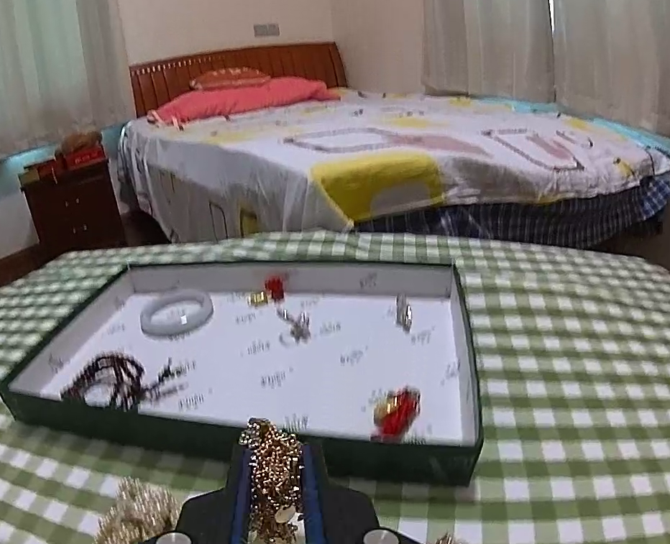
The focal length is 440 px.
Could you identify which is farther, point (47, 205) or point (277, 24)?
point (277, 24)

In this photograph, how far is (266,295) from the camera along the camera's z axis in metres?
0.404

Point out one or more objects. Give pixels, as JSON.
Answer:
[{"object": "pale bangle", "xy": [177, 312]}, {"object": "dark bead string", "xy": [111, 379]}, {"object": "gold chain", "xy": [274, 482]}, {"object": "green checked tablecloth", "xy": [646, 468]}, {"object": "dark green tray", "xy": [467, 361]}]

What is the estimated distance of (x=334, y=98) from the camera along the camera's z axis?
89.48 inches

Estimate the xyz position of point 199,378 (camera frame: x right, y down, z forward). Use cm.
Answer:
(-9.8, 7.6, 30.2)

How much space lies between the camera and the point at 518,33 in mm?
1535

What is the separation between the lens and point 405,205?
0.660 m

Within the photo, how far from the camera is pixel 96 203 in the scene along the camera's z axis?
77.00 inches

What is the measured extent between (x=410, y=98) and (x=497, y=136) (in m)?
1.246

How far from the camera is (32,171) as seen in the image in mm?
1738

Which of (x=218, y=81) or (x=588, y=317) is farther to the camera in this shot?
(x=218, y=81)

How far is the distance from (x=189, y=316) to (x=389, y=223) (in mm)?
377

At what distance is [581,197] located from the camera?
0.913 metres

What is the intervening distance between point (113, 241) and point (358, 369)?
2118 millimetres

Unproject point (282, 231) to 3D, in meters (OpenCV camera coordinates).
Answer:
(-0.081, -0.065, 0.686)

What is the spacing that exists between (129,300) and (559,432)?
1.337 ft

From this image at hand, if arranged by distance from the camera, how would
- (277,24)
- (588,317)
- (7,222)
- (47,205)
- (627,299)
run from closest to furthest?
(588,317), (627,299), (47,205), (7,222), (277,24)

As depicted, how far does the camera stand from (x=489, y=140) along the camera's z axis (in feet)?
3.066
